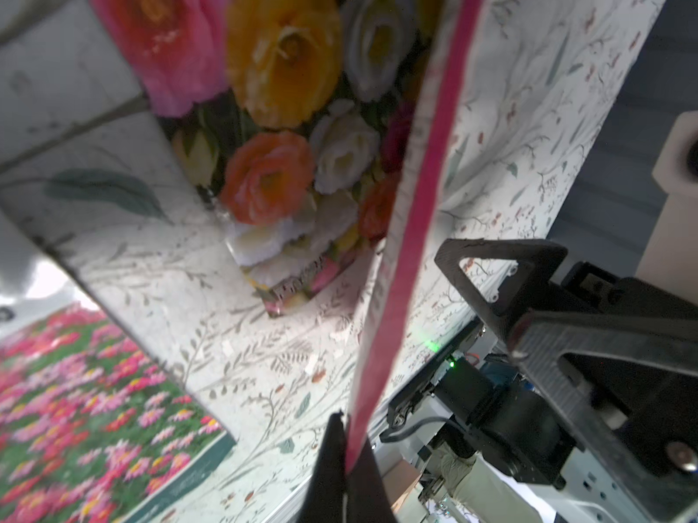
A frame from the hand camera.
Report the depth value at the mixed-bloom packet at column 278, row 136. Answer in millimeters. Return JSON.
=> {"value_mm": 92}
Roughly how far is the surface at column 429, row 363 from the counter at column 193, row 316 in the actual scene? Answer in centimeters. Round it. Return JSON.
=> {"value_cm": 34}
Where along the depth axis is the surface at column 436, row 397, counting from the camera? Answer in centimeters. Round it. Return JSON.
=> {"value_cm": 41}
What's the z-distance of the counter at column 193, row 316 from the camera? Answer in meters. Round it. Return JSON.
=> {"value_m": 0.11}
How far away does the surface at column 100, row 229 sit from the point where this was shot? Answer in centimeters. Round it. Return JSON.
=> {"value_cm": 7}
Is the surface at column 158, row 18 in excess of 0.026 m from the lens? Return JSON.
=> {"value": true}
